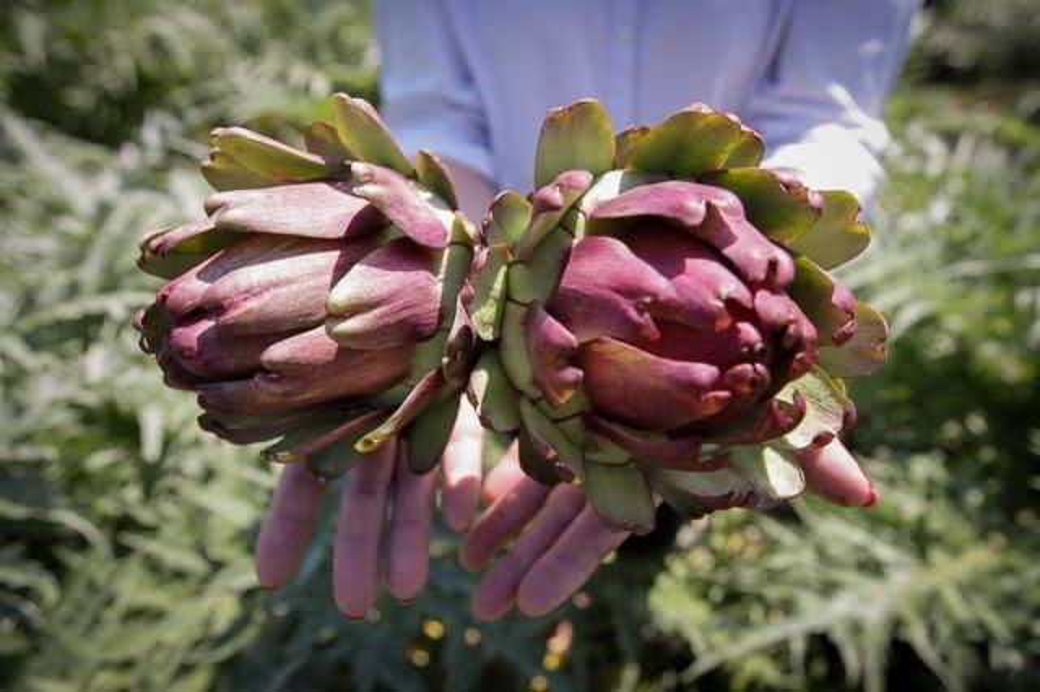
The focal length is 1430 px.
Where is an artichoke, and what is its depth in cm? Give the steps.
Position in the image: (668, 315)
Edges: (545, 121), (779, 501)
Apparent span = √((779 - 545)² + (501 - 121)²) = 446 px
True span ≈ 12.4 cm
Distance = focal length · true span / apparent span = 1430 · 12.4 / 446 = 39.8 cm
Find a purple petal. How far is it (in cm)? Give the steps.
Position in the image: (307, 376)
Edges: (200, 395), (410, 356)
Apparent span = √((410 - 200)² + (395 - 356)²) = 214 px
True span ≈ 6.0 cm
Distance = focal length · true span / apparent span = 1430 · 6.0 / 214 = 40.1 cm
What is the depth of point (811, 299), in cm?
40.4
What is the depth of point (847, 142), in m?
0.54
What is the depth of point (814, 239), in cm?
41.8
